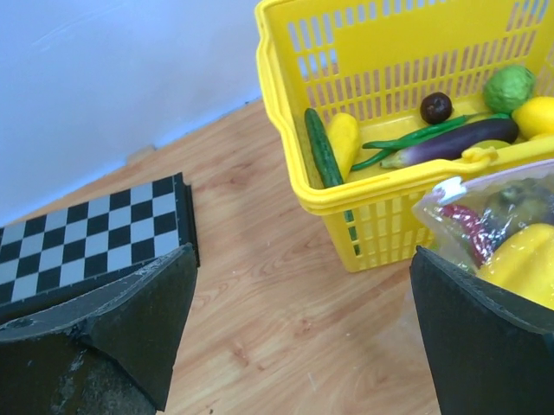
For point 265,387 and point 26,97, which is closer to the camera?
point 265,387

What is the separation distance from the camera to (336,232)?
0.37 metres

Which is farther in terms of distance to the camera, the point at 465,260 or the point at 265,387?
the point at 265,387

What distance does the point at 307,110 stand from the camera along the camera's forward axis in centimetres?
55.9

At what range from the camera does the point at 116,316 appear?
0.290ft

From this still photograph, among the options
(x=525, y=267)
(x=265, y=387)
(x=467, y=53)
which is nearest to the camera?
(x=525, y=267)

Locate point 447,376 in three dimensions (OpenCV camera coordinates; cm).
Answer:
(5.1, 5.0, 10.6)

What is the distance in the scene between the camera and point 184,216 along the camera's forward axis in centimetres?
57.2

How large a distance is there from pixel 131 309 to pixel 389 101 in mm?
581

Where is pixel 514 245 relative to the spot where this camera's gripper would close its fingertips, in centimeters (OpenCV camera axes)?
(15.5, 0.8, 9.8)

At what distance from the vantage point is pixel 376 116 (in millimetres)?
615

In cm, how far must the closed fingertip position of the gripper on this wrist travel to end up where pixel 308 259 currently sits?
38.6

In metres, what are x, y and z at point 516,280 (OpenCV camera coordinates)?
(0.160, 0.049, 0.236)

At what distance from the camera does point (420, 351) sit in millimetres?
432

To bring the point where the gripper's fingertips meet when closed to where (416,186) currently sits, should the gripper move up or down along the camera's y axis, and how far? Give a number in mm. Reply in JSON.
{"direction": "up", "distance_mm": 36}

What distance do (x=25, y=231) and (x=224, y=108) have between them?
0.39 m

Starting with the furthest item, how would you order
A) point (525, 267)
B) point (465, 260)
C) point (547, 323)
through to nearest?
point (465, 260)
point (525, 267)
point (547, 323)

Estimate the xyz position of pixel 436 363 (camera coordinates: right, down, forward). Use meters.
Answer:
(0.052, 0.051, 0.116)

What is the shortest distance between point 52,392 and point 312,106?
1.842 feet

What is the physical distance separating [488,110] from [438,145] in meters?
0.14

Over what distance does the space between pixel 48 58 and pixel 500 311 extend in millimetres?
650

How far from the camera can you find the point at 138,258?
1.799 ft

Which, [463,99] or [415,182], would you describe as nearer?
[415,182]

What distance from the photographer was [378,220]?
1.191ft

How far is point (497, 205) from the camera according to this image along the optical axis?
25.1 centimetres

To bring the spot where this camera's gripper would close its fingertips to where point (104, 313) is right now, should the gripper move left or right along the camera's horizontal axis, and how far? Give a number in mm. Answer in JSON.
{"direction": "left", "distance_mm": 48}

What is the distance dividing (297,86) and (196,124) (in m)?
0.26
